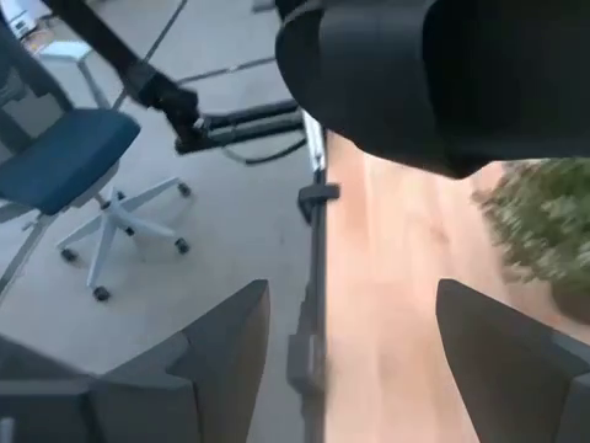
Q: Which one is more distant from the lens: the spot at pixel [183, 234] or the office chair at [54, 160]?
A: the spot at pixel [183, 234]
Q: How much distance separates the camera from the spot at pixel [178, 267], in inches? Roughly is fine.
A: 70 in
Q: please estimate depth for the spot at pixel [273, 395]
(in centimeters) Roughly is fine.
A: 129 cm
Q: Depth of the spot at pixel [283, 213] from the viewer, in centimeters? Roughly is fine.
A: 181 cm
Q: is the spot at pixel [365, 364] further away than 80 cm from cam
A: no
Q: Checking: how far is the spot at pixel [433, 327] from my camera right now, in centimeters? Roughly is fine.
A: 40 cm
